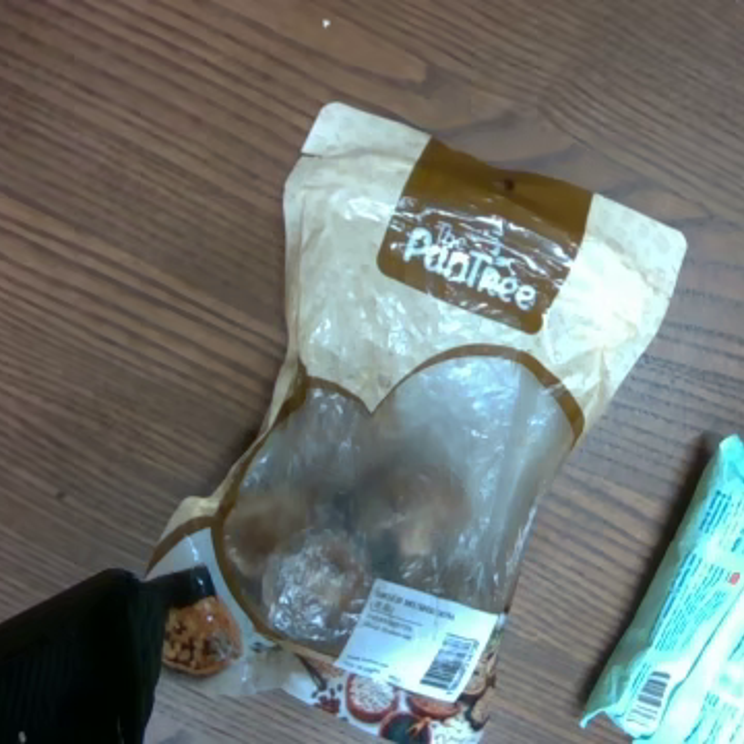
Sideways, where's the brown snack bag near (482, 280) compared to the fingertips?
0.004 metres to the right
Sideways, where's the teal packet near (699, 685) compared to the fingertips?
0.089 metres to the right
How far must the jaws travel forward to reach the level of the brown snack bag near (482, 280)?
0.172 metres
Advance the TCP 0.2 metres along its approach direction: would it remain short of the teal packet near (699, 685)?
no
